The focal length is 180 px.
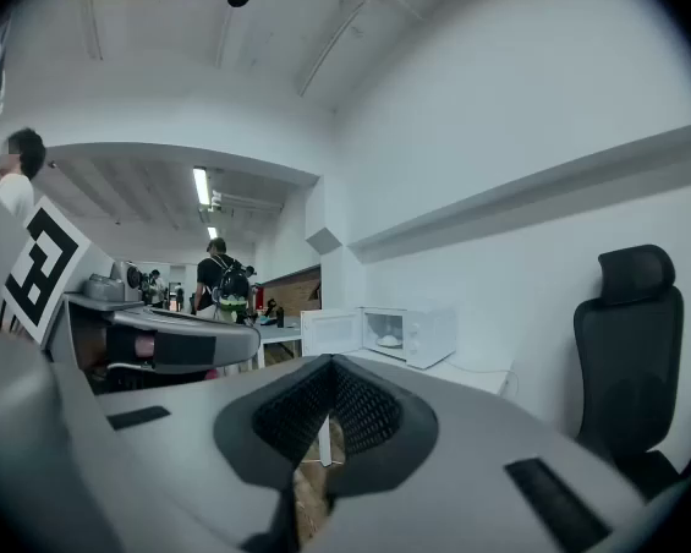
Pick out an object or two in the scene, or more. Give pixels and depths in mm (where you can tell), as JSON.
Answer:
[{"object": "microwave", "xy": [421, 333], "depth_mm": 725}, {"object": "backpack", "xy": [231, 282]}, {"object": "plate", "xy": [389, 340], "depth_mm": 957}]

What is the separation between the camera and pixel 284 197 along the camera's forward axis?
341.4cm

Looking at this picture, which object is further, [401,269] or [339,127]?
[339,127]

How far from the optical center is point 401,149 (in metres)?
0.97

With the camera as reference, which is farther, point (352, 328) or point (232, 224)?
point (232, 224)

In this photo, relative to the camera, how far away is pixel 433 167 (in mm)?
809

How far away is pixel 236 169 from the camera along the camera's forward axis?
1272 mm

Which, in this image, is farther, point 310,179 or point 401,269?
point 310,179

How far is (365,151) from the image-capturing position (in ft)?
4.14

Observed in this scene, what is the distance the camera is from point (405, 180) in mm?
965

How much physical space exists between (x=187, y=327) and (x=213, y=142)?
5.352ft

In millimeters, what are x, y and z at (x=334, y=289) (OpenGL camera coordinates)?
(-94, -110, -1568)

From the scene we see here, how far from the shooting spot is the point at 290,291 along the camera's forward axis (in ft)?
10.70

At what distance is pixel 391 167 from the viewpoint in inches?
41.22

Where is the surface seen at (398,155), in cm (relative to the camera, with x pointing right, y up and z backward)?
(33.6, 74.6, -99.6)

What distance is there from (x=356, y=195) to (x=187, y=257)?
6.10 m

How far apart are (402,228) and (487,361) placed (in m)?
0.84

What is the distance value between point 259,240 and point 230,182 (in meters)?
2.81
